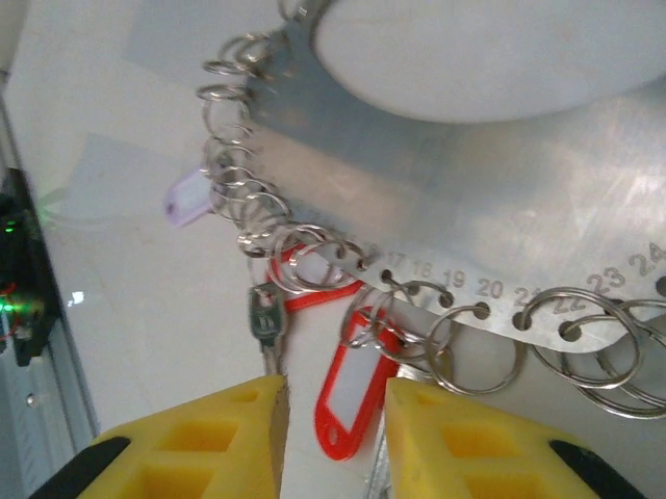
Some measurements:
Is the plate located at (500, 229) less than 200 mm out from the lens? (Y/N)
Y
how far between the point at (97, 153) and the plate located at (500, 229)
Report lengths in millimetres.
Around 274 mm
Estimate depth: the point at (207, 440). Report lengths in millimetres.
Around 73 mm
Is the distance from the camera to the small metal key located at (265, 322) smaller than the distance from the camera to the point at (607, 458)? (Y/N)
N
